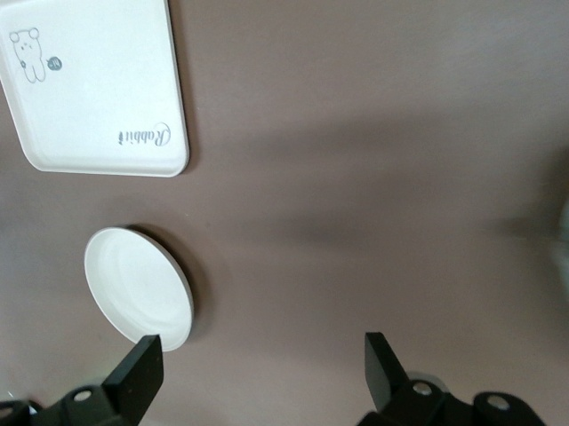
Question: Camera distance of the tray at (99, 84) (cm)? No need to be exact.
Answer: 42

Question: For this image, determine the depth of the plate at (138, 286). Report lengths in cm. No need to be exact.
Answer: 52

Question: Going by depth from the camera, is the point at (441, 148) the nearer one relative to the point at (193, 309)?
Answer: yes

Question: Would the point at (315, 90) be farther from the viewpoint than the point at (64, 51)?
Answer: no

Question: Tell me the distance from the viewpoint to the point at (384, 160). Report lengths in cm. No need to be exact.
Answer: 31

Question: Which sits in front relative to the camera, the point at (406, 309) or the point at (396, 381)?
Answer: point at (396, 381)

